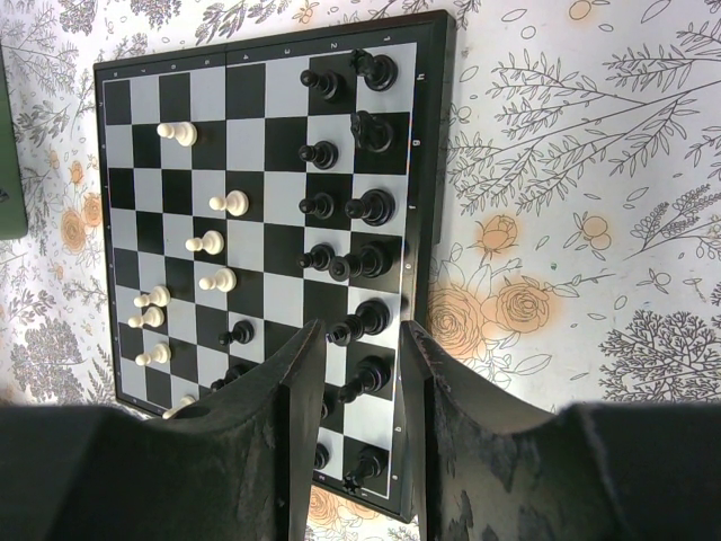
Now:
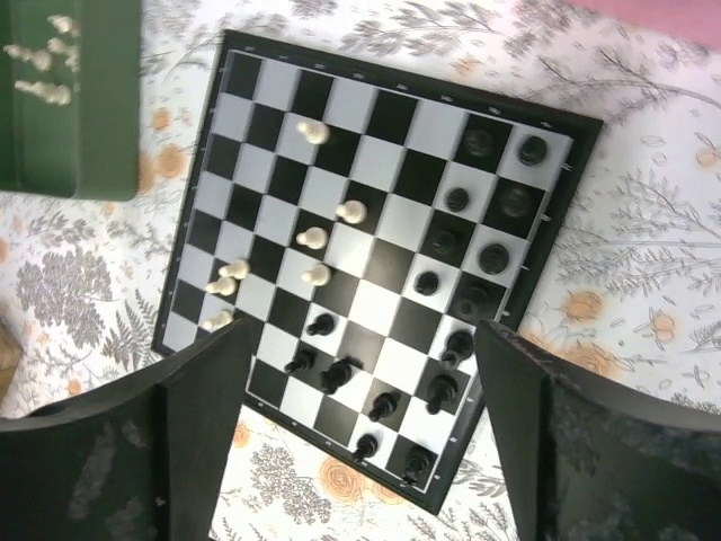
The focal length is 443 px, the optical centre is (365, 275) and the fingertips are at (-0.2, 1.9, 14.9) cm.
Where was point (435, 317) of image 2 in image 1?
[342, 292]
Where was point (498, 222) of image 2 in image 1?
[369, 165]
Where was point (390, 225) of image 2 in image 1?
[273, 206]
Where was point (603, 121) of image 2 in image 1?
[446, 11]
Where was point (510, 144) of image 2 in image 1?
[360, 75]
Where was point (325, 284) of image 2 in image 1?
[232, 288]
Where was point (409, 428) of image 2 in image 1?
[353, 427]
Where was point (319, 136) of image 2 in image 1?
[187, 137]
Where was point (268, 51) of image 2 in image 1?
[131, 70]
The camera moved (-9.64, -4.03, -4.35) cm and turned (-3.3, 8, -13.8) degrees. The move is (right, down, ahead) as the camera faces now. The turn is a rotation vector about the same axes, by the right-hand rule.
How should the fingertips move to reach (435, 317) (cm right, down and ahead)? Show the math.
In image 1: (342, 292)
Lens distortion: small
With the camera's turn undone = (342, 292) rotated by (3.3, -8, 13.8) degrees = (279, 253)
Parallax in x = 279 − 435 = -156 px
Pixels from centre = 279 − 365 = -86 px
Depth = (focal length × move right − pixels from centre × move ahead) / parallax = (443 × (-9.64) − (-86) × (-4.35)) / (-156) = (-4270.52 − 374.1) / (-156) = -4644.62 / (-156) = 29.8 cm
Right of the camera = (x − centre x) × depth / focal length = (435 − 365) × 29.8 / 443 = 4.7 cm
Down from the camera = (y − centre y) × depth / focal length = (317 − 275) × 29.8 / 443 = 2.8 cm
From the fingertips = (right, down, depth) − fingertips = (4.7, 2.8, 29.8) − (-0.2, 1.9, 14.9) = (4.9, 0.9, 14.9) cm
Is that point where the fingertips would close? no
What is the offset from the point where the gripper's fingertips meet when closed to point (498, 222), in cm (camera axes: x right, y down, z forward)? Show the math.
In image 1: (369, 165)
Lens distortion: small
With the camera's turn undone = (369, 165) rotated by (3.3, -8, 13.8) degrees = (337, 134)
Parallax in x = 337 − 498 = -161 px
Pixels from centre = 337 − 365 = -28 px
Depth = (focal length × move right − pixels from centre × move ahead) / parallax = (443 × (-9.64) − (-28) × (-4.35)) / (-161) = (-4270.52 − 121.8) / (-161) = -4392.32 / (-161) = 27.3 cm
Right of the camera = (x − centre x) × depth / focal length = (498 − 365) × 27.3 / 443 = 8.2 cm
Down from the camera = (y − centre y) × depth / focal length = (222 − 275) × 27.3 / 443 = -3.3 cm
From the fingertips = (right, down, depth) − fingertips = (8.2, -3.3, 27.3) − (-0.2, 1.9, 14.9) = (8.4, -5.2, 12.4) cm
Is that point where the fingertips would close? no
